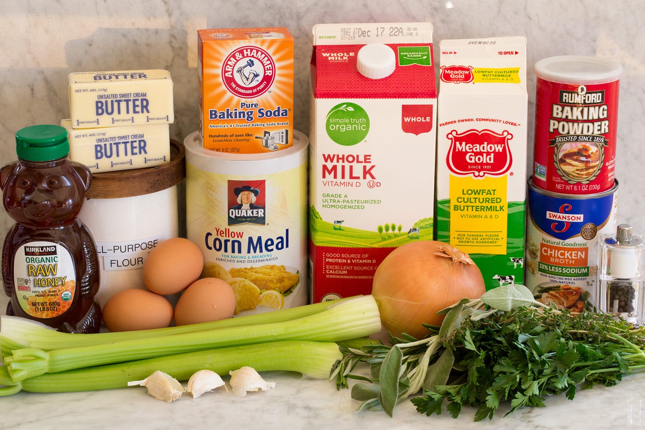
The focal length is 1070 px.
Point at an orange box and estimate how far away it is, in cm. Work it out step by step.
Position in the image: (246, 89)
Endpoints: (244, 28), (249, 152)
Size in pixels = √((249 − 244)² + (152 − 28)²) = 124 px
Actual size ≈ 9.7 cm
Depth = focal length × actual size ÷ size in pixels = 1070 × 9.7 ÷ 124 = 83.7 cm
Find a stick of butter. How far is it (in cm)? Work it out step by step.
Position in the image: (118, 146)
Endpoints: (69, 146), (169, 146)
Size in pixels = 169 − 69 = 100 px
Actual size ≈ 7.7 cm
Depth = focal length × actual size ÷ size in pixels = 1070 × 7.7 ÷ 100 = 82.4 cm
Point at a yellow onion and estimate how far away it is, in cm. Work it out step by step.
Position in the image: (423, 284)
Endpoints: (379, 307), (471, 259)
Size in pixels = √((471 − 379)² + (307 − 259)²) = 104 px
Actual size ≈ 7.8 cm
Depth = focal length × actual size ÷ size in pixels = 1070 × 7.8 ÷ 104 = 80.2 cm
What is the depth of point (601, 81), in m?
0.82
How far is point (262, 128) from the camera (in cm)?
85.1
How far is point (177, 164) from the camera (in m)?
0.86
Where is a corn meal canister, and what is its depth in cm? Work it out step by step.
Position in the image: (251, 221)
Endpoints: (198, 132), (277, 308)
Size in pixels = √((277 − 198)² + (308 − 132)²) = 193 px
Actual size ≈ 15.4 cm
Depth = focal length × actual size ÷ size in pixels = 1070 × 15.4 ÷ 193 = 85.4 cm
